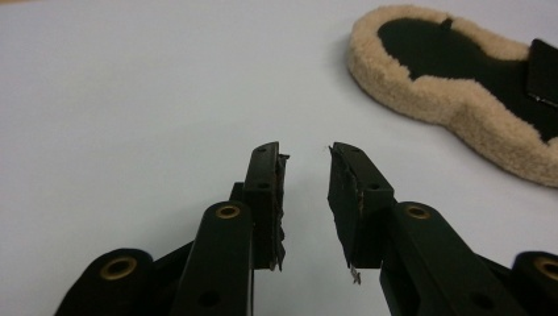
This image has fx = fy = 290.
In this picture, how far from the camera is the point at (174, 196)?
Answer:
6.5 inches.
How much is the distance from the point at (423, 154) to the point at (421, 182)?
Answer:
0.9 inches.
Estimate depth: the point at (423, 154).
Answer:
7.7 inches.
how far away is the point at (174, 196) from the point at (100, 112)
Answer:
3.6 inches.
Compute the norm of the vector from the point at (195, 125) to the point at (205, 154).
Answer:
1.1 inches.
